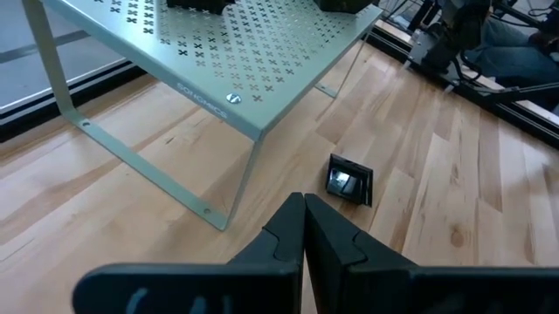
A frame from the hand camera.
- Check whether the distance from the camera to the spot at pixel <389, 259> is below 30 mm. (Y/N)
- N
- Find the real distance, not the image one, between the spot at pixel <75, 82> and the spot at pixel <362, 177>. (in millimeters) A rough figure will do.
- They're about 360 mm apart.
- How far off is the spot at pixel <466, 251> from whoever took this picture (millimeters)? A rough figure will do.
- Depth: 355 mm.
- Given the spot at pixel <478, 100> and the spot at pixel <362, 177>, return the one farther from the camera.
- It's the spot at pixel <478, 100>.
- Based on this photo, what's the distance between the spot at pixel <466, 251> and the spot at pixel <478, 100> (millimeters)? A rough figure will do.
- approx 409 mm
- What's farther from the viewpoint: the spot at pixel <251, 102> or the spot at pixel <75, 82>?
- The spot at pixel <75, 82> is farther.
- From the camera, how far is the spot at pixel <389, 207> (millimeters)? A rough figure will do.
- About 365 mm from the camera.
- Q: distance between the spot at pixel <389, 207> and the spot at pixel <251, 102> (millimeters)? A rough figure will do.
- Best guess: 261 mm.
